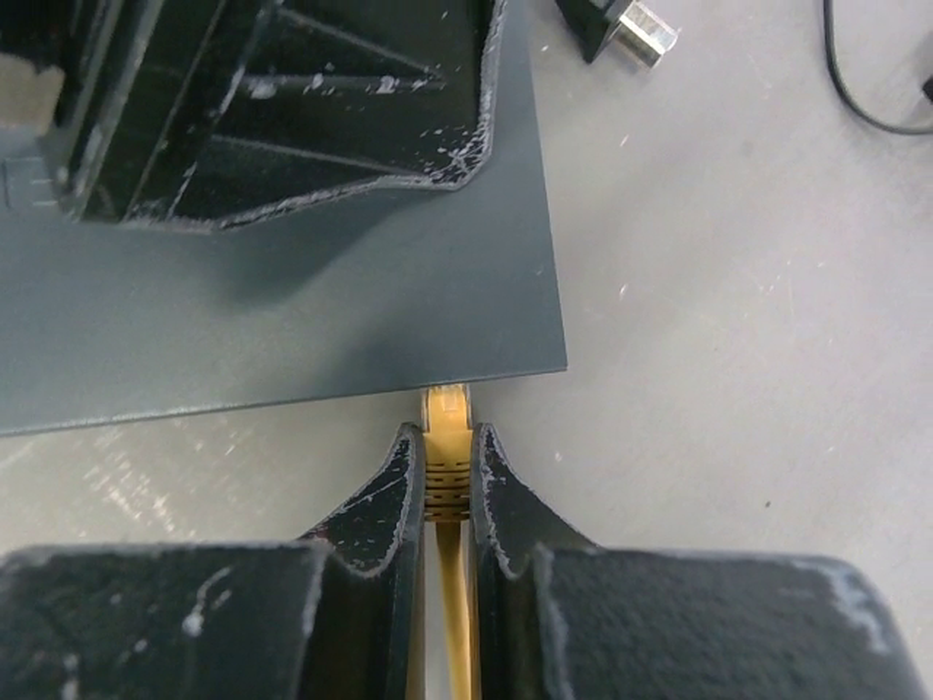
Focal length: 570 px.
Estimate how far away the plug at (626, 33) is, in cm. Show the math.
Physical span ~ 3.1 cm
Edges: (573, 33), (677, 33)
Span in pixels = 677 - 573 = 104 px
Distance from the camera = focal length * physical span / span in pixels = 570 * 3.1 / 104 = 17.0 cm
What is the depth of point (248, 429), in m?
0.144
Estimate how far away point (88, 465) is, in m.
0.135
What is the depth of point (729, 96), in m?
0.186
